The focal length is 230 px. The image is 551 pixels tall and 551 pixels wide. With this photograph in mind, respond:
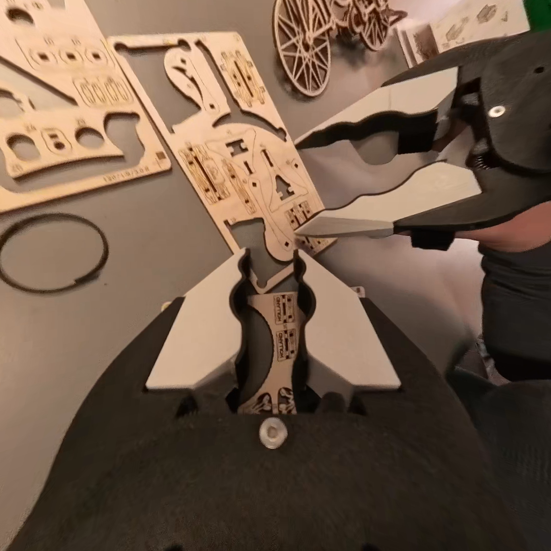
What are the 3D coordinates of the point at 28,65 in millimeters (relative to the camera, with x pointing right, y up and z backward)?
(-115, 98, -108)

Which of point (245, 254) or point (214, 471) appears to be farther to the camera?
point (245, 254)

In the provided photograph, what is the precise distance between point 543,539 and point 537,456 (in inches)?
2.05

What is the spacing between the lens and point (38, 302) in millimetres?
105

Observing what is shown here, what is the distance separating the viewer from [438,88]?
132 millimetres

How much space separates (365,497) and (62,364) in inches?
5.20

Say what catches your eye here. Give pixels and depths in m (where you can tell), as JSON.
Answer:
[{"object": "built wooden bicycle", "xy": [301, 44], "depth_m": 0.180}, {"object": "wooden parts sheet", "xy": [244, 166], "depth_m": 0.162}, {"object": "black rubber ring", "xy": [59, 215]}]

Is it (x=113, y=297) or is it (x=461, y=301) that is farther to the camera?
(x=461, y=301)

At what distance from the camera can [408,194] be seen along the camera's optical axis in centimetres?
12.8

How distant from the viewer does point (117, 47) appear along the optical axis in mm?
129

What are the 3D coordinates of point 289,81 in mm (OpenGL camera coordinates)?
(11, 152, -181)

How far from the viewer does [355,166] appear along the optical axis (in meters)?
0.222

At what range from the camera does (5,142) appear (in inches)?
4.02

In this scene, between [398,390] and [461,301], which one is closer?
[398,390]

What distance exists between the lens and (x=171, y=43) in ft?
0.464

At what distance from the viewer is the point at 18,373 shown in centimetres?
10.0

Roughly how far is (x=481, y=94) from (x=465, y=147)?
0.94 inches

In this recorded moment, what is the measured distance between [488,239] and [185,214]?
0.205 m
